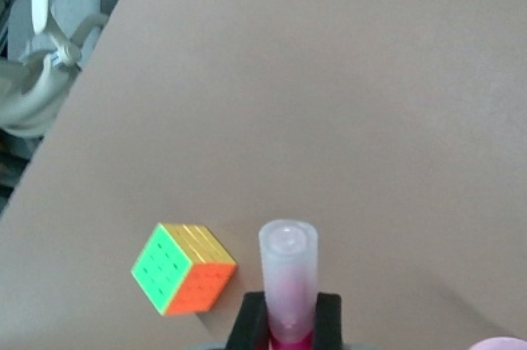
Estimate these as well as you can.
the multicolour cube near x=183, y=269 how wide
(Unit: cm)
8.3cm.
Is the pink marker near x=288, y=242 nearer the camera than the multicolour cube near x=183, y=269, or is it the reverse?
The pink marker.
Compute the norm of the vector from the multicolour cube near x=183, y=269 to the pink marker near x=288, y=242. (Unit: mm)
341mm.
